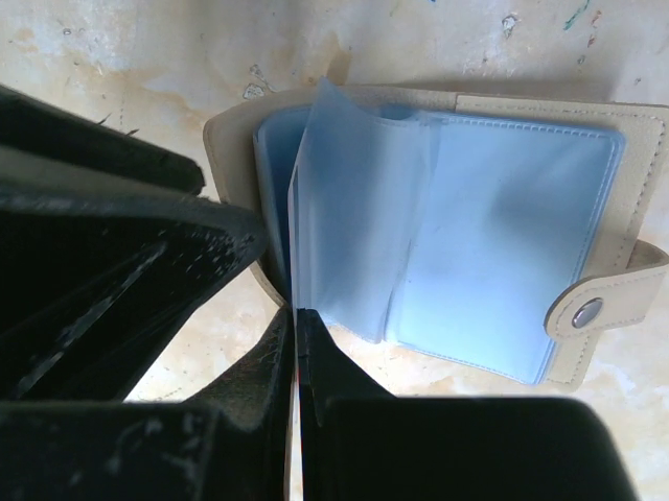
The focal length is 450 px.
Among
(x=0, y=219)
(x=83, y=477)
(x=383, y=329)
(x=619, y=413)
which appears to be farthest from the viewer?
(x=619, y=413)

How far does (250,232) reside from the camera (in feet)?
0.370

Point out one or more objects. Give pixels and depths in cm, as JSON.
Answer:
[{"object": "card holder", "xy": [516, 188], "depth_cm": 14.1}]

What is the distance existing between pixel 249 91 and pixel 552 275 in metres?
0.119

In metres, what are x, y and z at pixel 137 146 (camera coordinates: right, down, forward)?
(-0.050, -0.026, 0.112)

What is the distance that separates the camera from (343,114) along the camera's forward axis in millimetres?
141

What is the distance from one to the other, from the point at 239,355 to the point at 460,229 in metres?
0.124

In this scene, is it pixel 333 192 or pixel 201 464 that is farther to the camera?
pixel 333 192

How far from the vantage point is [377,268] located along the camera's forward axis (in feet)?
0.545

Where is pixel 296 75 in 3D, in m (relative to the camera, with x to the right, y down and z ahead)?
(-0.013, -0.060, 0.154)

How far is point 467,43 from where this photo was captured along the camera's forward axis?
0.477 ft

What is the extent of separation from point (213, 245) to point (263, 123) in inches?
1.96

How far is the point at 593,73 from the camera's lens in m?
0.147

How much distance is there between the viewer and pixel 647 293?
0.132m

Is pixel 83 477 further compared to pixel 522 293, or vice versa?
pixel 522 293

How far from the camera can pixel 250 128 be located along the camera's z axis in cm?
13.6

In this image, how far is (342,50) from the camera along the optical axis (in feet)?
0.489

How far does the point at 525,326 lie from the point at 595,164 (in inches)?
2.31
